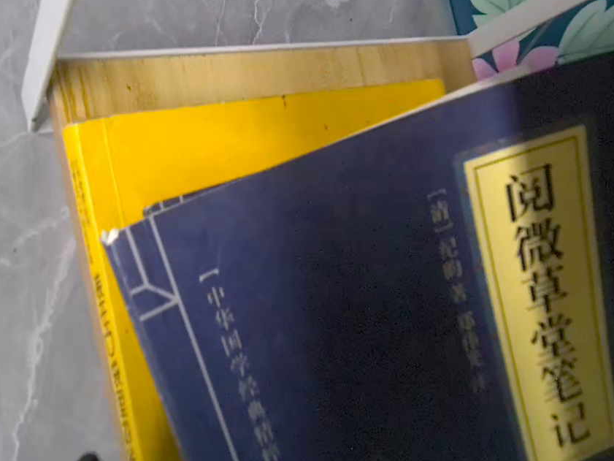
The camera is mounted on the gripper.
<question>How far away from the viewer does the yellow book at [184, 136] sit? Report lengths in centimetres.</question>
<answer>Close to 13.7 centimetres.</answer>
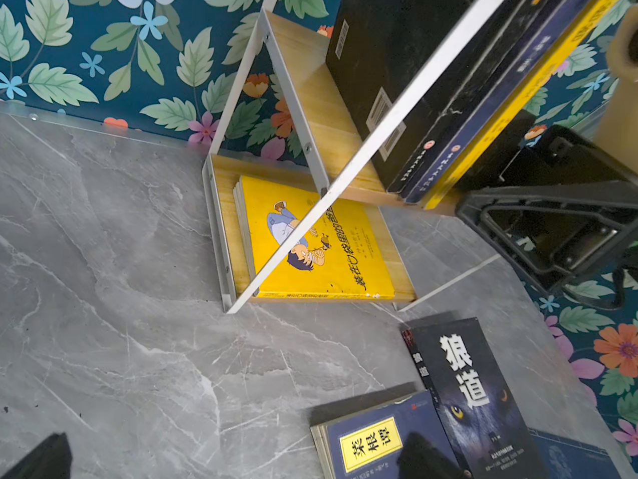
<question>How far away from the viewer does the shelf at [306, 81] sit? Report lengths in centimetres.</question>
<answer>Close to 29.2 centimetres.</answer>
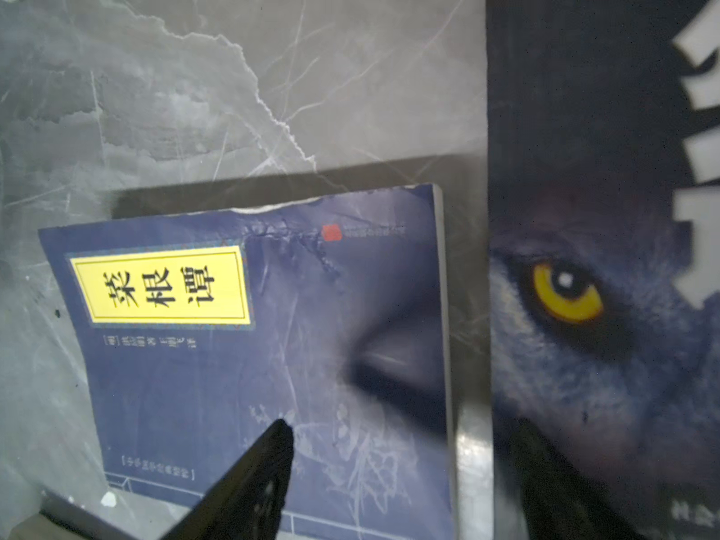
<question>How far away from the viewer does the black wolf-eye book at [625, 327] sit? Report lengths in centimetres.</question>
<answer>Close to 7.6 centimetres.</answer>
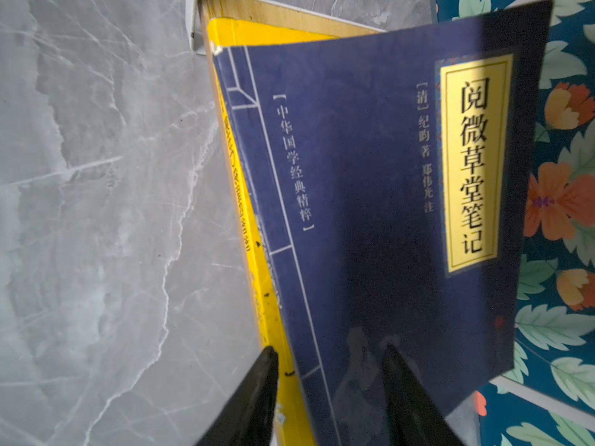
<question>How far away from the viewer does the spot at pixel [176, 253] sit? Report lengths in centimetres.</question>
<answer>Close to 15.2 centimetres.</answer>
